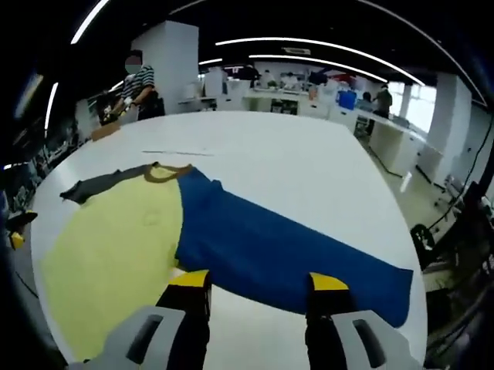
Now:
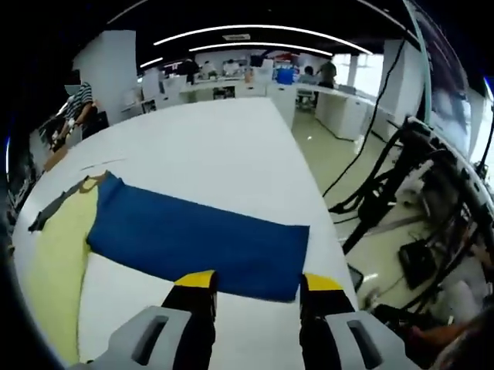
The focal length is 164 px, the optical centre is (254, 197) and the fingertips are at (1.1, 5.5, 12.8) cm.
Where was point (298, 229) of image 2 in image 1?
[404, 272]
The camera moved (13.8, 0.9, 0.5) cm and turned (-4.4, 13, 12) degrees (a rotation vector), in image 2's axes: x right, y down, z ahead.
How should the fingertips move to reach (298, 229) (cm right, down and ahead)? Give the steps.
In image 1: (404, 272)
Lens distortion: too large to triangulate
Estimated depth: about 18.4 cm
Right of the camera: about 5.1 cm
Down from the camera: about 3.7 cm
From the fingertips = (right, down, depth) - fingertips = (5.1, 3.7, 18.4) - (1.1, 5.5, 12.8) = (4.0, -1.8, 5.6) cm
Would closing now pinch that exact spot? no
